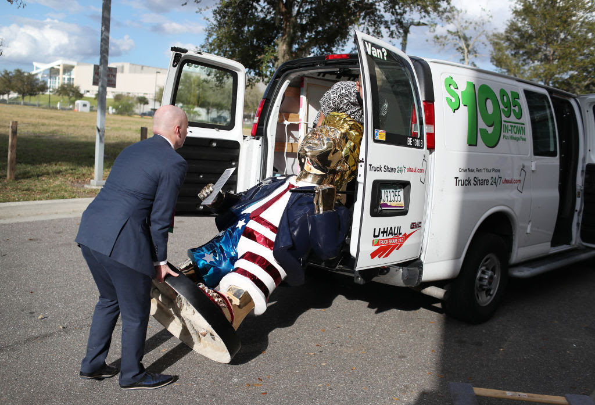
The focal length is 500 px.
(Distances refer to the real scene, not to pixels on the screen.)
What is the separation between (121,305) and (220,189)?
119 cm

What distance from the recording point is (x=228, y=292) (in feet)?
11.0

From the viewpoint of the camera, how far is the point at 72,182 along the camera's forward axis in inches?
406

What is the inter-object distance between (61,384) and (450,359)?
270 centimetres

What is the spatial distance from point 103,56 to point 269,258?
26.4 feet

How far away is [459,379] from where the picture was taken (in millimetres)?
3516

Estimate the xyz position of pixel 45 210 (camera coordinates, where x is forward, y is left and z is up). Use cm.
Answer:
(784, 393, -12)

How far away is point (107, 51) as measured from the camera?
9.99 meters

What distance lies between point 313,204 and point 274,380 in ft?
4.02

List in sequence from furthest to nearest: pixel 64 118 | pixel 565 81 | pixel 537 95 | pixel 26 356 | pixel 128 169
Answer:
pixel 64 118
pixel 565 81
pixel 537 95
pixel 26 356
pixel 128 169

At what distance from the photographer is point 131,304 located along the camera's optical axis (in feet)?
9.41

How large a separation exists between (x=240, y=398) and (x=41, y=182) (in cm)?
842

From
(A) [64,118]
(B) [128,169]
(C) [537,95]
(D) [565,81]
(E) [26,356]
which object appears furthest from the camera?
(A) [64,118]

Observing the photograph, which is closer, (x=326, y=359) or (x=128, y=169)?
(x=128, y=169)

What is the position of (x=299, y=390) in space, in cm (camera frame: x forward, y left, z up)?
(320, -1, -120)

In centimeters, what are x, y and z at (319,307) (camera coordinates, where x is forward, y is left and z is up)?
(471, -21, -98)

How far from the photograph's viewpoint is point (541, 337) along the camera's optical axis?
4.31 metres

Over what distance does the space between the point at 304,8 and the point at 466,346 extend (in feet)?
39.1

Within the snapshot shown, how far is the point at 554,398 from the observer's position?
3.20 meters

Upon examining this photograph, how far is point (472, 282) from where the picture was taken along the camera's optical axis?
4199 millimetres

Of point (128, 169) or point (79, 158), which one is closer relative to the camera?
point (128, 169)

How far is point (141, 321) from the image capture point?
2.92m
